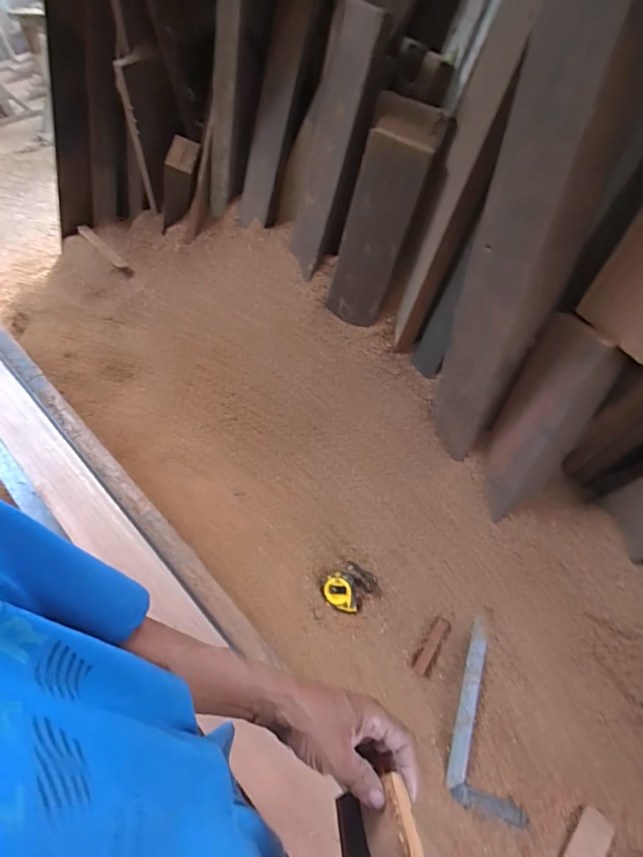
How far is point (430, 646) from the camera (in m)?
0.88
